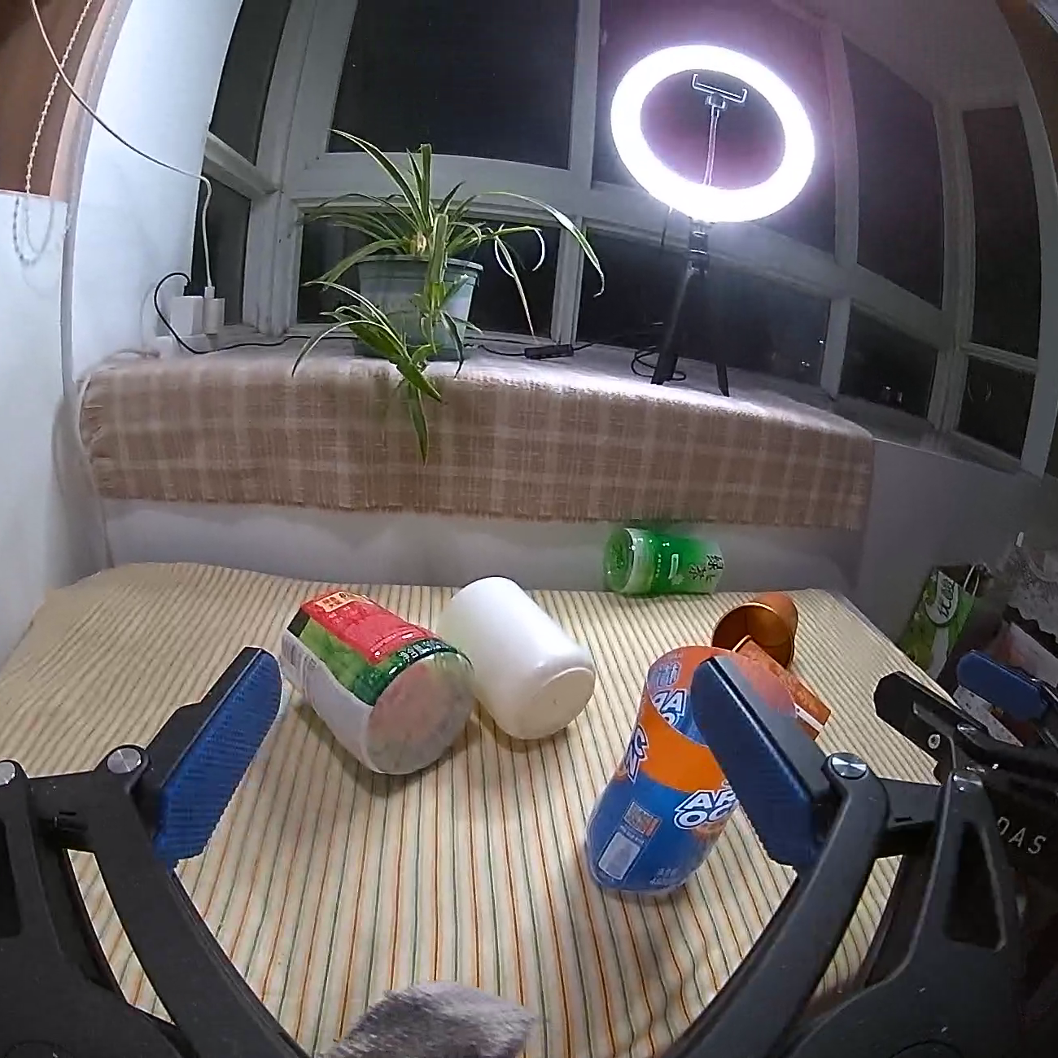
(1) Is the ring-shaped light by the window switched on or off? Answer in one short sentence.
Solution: The ring light is switched on.
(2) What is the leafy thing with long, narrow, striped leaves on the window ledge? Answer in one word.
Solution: Plant
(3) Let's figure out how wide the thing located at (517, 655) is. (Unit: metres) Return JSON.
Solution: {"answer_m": 0.07}
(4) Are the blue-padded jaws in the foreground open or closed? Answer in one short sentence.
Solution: The gripper is open.
